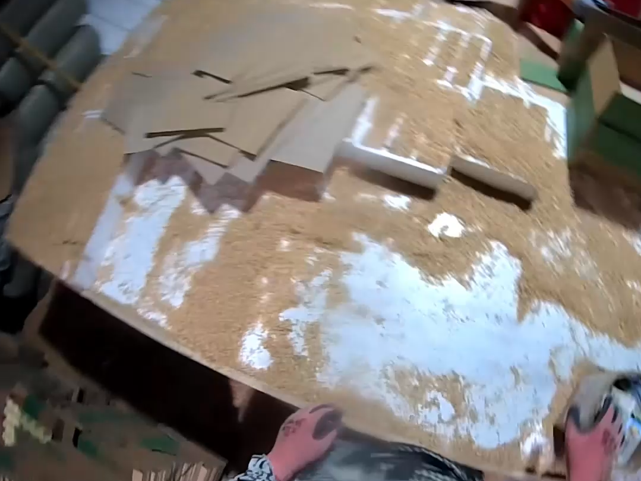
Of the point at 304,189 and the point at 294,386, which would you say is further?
the point at 304,189

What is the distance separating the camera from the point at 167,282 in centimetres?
74.5

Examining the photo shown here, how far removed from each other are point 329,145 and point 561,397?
660mm

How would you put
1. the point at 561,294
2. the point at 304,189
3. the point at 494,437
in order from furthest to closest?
the point at 304,189, the point at 561,294, the point at 494,437

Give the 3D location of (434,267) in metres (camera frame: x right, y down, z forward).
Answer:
(0.214, 0.049, 0.659)

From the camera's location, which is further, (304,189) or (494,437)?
(304,189)

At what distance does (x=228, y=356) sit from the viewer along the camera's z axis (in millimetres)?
652

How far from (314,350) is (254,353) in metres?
0.117

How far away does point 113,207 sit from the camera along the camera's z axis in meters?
0.799

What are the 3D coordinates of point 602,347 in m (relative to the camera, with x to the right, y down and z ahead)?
(0.547, 0.190, 0.530)

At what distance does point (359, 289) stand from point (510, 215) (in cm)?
34.1

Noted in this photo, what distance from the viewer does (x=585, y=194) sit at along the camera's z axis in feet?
2.102

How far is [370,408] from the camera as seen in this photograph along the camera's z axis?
0.577 m

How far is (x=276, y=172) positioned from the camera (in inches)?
30.85

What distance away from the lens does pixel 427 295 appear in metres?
0.641

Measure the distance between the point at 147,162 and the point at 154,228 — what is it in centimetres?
18.9

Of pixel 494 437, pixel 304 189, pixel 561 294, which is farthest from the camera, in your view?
pixel 304 189

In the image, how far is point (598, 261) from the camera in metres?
0.592

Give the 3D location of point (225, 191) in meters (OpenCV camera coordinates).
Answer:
(-0.214, -0.114, 0.801)

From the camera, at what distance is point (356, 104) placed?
735 millimetres

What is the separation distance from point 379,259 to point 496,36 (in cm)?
76.5

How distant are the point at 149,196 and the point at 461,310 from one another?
76.0 cm
